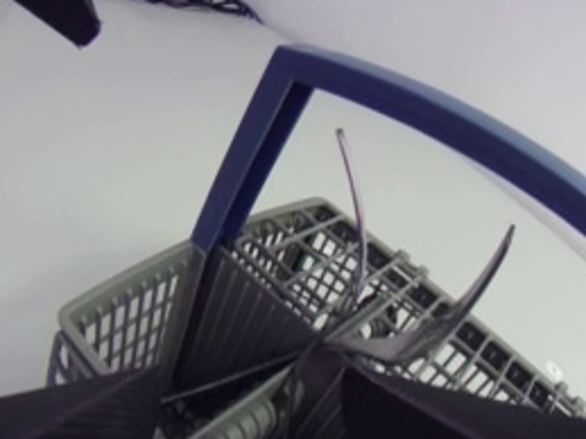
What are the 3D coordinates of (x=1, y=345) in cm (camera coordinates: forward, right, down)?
(25.6, -16.7, 7.1)

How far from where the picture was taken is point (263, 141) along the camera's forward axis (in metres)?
0.167

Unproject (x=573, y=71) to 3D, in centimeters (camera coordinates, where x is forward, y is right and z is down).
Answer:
(58.2, 36.8, -19.5)

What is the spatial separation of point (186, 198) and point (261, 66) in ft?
1.237

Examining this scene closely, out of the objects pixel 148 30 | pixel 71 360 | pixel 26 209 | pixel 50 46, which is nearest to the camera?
pixel 71 360

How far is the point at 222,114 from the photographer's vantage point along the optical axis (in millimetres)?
571

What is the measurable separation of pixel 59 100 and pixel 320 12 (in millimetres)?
514

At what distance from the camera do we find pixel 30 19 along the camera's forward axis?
64.3 centimetres

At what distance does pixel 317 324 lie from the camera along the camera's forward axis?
7.44 inches

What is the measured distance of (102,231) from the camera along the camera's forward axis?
14.14 inches

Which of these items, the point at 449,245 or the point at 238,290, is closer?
the point at 238,290

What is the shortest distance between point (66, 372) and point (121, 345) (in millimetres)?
33

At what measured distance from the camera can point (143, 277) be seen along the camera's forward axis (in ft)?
0.603

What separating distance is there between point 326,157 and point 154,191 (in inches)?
8.66

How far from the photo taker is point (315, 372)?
18.6 centimetres

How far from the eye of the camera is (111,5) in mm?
784

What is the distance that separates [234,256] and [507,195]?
22.66 inches

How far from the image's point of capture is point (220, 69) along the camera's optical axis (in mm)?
682

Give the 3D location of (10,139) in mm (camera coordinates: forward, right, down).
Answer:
(408, -251, -75)

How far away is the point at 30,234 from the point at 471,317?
0.290 meters

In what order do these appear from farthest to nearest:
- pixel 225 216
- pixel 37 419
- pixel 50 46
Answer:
pixel 50 46, pixel 225 216, pixel 37 419

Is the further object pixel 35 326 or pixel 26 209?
pixel 26 209
